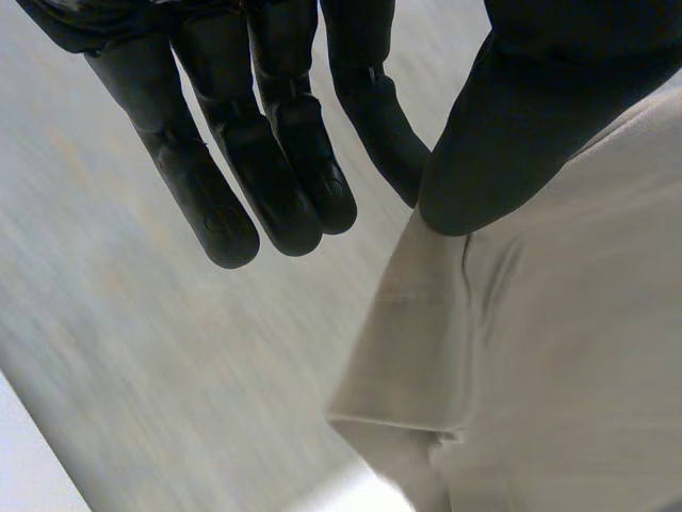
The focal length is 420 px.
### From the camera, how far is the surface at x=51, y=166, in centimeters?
It's about 59.0 cm away.

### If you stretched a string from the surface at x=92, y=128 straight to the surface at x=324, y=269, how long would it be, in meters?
It's about 0.392 m.

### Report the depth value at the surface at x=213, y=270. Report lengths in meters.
0.597 m, roughly.

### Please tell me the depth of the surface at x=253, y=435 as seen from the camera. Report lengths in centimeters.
Close to 58.6 cm.

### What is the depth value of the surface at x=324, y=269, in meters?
The surface at x=324, y=269 sits about 0.613 m away.

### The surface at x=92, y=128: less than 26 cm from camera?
no

